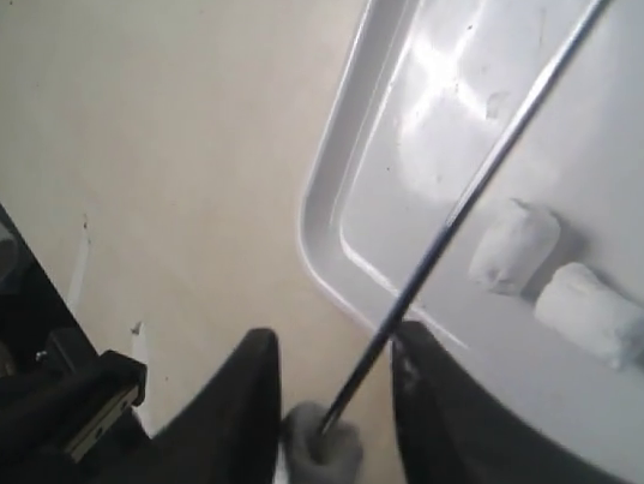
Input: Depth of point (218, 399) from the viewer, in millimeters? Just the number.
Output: 90
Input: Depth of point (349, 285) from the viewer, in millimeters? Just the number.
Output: 238
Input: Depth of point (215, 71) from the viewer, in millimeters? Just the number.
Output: 320
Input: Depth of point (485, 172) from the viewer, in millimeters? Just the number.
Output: 195
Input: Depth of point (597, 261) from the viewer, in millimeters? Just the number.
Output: 169
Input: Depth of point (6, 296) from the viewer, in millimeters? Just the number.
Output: 1011
